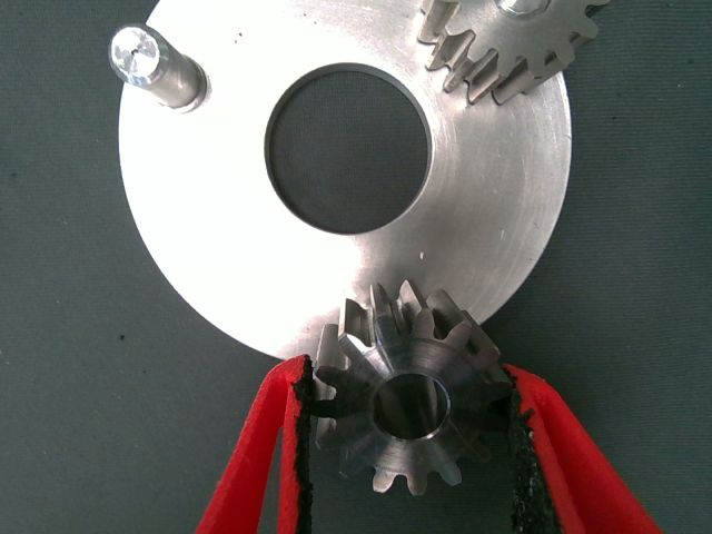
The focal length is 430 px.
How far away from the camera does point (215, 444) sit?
0.146 meters

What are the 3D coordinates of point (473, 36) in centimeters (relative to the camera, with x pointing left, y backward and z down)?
(-2.5, -9.8, -5.4)

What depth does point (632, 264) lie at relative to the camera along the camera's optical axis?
142 mm

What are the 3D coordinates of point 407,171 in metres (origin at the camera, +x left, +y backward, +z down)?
(-0.013, -0.131, -0.030)

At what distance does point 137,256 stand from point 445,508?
0.136m

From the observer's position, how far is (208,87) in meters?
0.121

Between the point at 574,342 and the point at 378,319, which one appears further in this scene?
the point at 574,342

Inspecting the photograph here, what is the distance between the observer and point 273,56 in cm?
12.1

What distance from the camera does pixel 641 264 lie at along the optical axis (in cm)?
14.2

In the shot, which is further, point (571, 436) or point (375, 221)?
point (375, 221)

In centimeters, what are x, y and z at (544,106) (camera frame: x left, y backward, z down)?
(-5.2, -12.3, -4.8)

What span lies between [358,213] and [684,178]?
105mm

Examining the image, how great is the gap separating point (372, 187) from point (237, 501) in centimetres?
9.3

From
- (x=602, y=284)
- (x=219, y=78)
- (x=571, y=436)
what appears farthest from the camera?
(x=602, y=284)

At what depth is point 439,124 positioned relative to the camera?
0.125 metres

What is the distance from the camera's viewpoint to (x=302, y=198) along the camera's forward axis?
13.2 cm

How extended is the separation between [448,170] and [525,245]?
32mm

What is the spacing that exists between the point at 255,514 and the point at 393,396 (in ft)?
0.110

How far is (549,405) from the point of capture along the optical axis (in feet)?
0.267

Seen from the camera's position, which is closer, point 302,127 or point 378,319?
point 378,319

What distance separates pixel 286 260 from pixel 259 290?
12mm

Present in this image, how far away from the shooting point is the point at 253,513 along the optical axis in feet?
0.217

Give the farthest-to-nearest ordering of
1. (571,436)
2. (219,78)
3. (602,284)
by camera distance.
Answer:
(602,284) > (219,78) > (571,436)
